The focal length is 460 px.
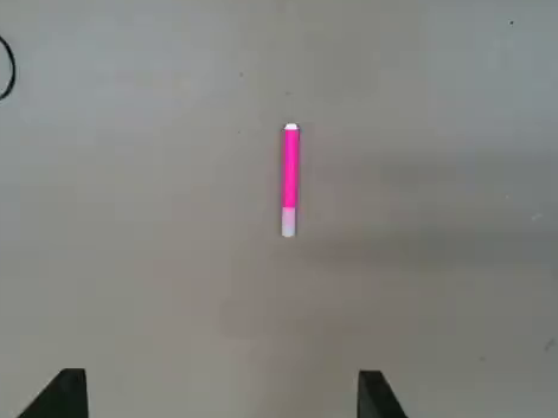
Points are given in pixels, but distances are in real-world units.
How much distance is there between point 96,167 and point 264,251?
0.23 metres

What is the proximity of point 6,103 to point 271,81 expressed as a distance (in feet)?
1.04

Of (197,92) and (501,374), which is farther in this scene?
(501,374)

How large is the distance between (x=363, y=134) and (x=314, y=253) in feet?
0.51

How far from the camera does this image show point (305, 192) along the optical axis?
55.8cm

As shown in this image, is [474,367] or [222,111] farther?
[474,367]

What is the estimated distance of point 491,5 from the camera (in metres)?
0.52

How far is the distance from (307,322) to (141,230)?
24.2 centimetres

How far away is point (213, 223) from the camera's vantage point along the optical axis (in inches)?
22.19

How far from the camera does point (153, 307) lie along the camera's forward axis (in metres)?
0.58

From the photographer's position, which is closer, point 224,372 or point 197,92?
point 197,92

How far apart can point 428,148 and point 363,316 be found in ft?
0.73

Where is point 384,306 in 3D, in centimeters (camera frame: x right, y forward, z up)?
(13.3, 59.0, -12.4)

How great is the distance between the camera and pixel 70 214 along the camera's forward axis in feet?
1.83

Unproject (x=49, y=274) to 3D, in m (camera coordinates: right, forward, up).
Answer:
(-0.298, 0.573, -0.084)

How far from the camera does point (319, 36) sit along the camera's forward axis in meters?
0.52

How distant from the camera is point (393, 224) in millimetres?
568

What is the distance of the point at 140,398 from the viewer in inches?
24.10

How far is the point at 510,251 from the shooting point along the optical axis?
579mm

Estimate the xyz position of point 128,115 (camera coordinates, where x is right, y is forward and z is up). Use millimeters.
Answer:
(-178, 536, 110)

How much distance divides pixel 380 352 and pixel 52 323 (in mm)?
436
